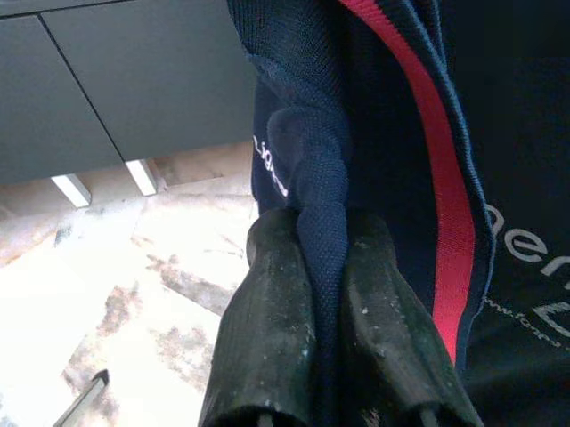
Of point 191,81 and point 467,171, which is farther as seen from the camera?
point 191,81

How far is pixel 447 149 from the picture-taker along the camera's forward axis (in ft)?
0.277

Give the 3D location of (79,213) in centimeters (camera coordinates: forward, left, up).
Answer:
(96.6, 56.0, 0.4)

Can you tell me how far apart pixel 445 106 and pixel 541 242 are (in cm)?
12.5

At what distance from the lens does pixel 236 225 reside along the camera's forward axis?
941 mm

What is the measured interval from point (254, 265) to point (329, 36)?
0.198ft

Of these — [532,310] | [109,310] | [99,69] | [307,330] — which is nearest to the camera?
[307,330]

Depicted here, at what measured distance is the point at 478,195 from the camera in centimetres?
8.7

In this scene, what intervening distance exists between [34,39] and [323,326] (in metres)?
0.681

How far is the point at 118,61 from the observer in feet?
1.936

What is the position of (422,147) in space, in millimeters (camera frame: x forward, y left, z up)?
(91, -35, 17)

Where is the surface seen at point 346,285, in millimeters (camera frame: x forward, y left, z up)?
(64, -11, -12)

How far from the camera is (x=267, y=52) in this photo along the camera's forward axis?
9.4cm

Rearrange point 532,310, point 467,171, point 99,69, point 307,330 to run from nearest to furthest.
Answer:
1. point 307,330
2. point 467,171
3. point 532,310
4. point 99,69

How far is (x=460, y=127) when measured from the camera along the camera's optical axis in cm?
7.7

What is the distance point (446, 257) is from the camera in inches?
4.09

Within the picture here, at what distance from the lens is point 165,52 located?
58.9 centimetres

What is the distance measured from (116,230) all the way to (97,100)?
397 mm

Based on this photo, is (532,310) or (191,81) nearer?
(532,310)

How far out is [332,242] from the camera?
2.70 inches

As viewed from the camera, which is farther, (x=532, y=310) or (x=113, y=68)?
(x=113, y=68)

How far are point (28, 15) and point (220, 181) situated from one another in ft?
1.925

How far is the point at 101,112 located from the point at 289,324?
2.403 feet
